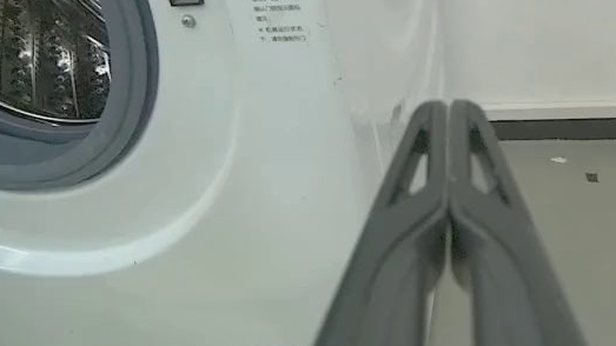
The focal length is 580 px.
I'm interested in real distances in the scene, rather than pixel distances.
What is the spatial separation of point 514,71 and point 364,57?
531 millimetres

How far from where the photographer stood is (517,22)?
817 millimetres

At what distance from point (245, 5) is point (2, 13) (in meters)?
0.53

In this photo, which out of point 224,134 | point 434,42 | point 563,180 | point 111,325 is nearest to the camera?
point 224,134

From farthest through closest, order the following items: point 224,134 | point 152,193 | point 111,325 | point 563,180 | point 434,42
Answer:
point 563,180, point 434,42, point 111,325, point 152,193, point 224,134

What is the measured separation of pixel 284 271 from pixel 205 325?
0.387 ft

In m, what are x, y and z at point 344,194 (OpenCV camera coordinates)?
(0.026, 0.015, 0.430)

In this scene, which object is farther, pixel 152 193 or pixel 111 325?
pixel 111 325

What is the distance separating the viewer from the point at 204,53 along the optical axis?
41.2 centimetres

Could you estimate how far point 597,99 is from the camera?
2.788 ft

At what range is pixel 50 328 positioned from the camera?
651mm

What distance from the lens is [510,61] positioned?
0.86 metres

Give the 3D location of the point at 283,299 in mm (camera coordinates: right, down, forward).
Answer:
(-19, 104, 523)

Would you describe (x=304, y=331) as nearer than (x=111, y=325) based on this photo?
Yes

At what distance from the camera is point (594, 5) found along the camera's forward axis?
2.502ft

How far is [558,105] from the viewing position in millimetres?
877

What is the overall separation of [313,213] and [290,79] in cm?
11.4

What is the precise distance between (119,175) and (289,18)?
0.23m

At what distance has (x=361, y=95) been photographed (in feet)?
1.35

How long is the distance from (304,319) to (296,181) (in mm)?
156

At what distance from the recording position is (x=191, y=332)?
589 mm

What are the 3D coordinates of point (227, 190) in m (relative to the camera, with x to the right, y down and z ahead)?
(-0.058, 0.011, 0.459)
